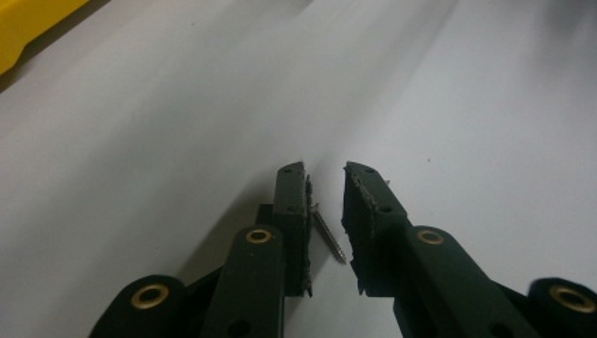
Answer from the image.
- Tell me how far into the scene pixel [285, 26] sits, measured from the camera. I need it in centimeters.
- 15.7cm
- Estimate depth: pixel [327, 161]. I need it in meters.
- 0.131m
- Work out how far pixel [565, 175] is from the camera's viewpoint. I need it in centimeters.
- 14.6cm
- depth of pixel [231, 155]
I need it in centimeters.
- 12.6cm
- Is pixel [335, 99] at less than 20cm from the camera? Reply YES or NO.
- YES
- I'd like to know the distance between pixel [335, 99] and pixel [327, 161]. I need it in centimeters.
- 3.3cm
